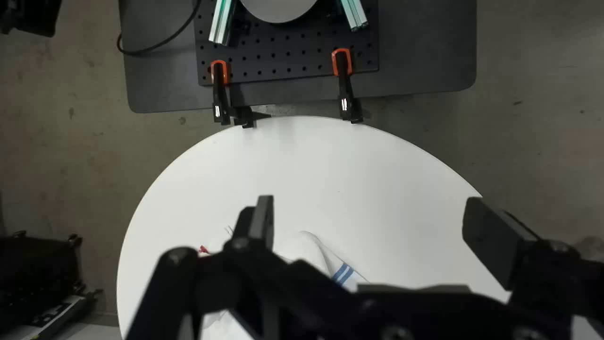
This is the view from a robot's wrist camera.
Can you tell if the black perforated plate @ column 278, row 47 is more than 0.4 metres away from the camera? yes
Can you tell if the spot at column 77, row 308 is more than 1 metre away from the camera? yes
Can you tell if the spot at column 421, row 120 is more than 0.7 metres away from the camera? yes
Can you tell if the spot at column 171, row 29 is more than 0.93 metres away from the camera? no
Can you tell if the spot at column 570, row 95 is more than 2 metres away from the camera? no
Can you tell if the spot at column 405, row 153 is more than 1 metre away from the camera? no
